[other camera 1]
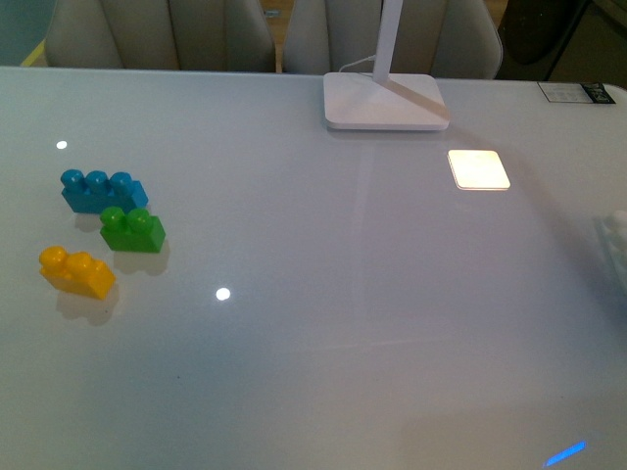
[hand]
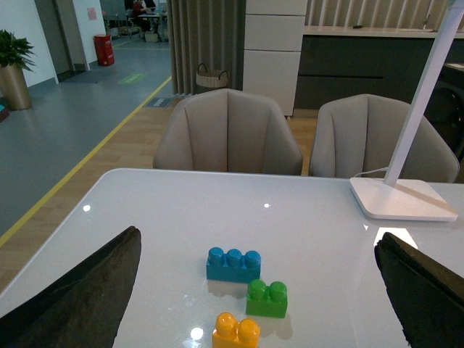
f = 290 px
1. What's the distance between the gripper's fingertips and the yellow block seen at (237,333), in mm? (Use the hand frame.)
339 millimetres.
